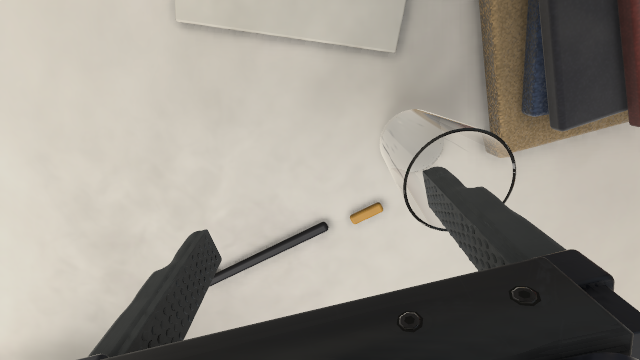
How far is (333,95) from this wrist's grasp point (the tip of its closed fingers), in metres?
0.15

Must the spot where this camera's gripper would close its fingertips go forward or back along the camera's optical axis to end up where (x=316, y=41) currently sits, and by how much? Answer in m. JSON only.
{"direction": "forward", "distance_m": 0.094}

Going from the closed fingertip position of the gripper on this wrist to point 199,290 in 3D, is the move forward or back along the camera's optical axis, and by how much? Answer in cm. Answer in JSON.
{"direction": "back", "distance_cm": 2.1}

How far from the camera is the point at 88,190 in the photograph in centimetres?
30.3

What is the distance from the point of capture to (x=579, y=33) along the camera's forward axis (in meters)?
0.20

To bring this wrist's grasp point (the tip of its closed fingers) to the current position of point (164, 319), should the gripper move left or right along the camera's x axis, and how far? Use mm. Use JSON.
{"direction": "left", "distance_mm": 54}

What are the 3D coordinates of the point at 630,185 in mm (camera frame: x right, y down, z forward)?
(314, 6, 307)

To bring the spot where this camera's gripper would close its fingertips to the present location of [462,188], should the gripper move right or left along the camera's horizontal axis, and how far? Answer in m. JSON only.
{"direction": "right", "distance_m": 0.057}

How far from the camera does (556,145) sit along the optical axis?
29.1 centimetres

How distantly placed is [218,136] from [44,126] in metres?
0.16

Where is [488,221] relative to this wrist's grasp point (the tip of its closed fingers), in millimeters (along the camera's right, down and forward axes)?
(55, -6, -59)

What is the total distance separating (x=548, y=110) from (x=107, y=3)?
14.18 inches

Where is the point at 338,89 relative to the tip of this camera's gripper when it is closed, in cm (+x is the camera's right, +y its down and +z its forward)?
(1.8, -9.9, 11.5)

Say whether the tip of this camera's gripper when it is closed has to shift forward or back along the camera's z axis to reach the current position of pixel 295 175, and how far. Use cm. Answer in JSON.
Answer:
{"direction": "forward", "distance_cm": 14.5}

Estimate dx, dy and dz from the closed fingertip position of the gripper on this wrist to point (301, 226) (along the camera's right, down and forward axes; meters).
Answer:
(-0.018, 0.030, 0.166)

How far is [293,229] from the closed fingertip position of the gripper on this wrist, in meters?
0.17

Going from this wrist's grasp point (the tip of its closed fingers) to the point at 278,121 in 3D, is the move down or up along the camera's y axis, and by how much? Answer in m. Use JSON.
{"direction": "up", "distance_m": 0.073}

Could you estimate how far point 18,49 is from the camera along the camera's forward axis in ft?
0.84

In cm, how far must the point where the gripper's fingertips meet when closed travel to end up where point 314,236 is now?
16.8

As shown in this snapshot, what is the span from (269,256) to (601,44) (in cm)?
32.4
